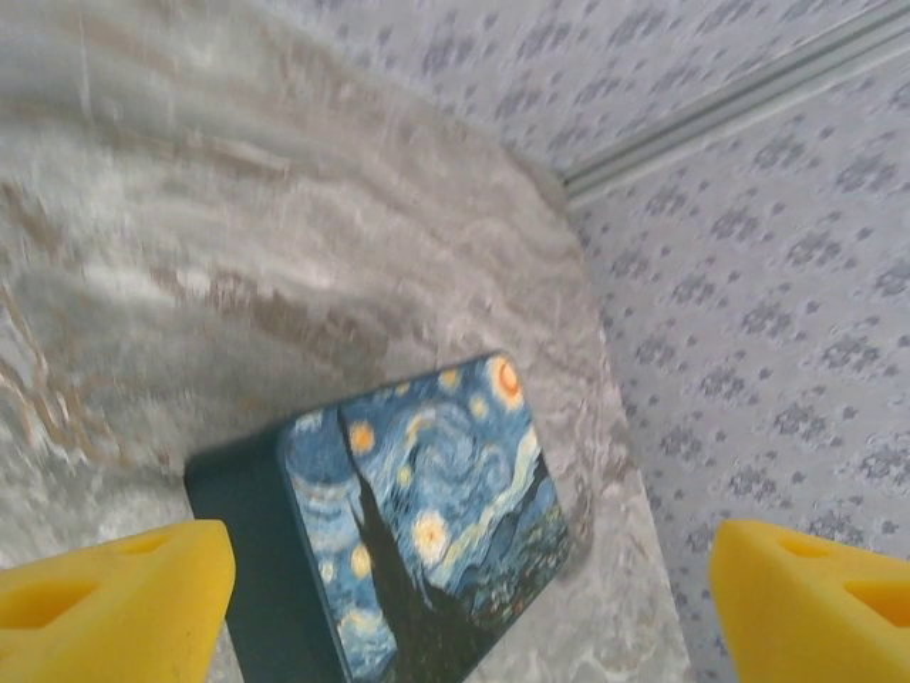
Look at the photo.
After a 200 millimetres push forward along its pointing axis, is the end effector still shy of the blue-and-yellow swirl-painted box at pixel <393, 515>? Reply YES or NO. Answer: NO
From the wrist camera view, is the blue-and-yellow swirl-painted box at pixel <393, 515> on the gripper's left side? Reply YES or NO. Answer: YES
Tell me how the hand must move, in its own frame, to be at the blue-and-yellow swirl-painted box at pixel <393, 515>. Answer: left by 31 millimetres / down by 91 millimetres / forward by 107 millimetres
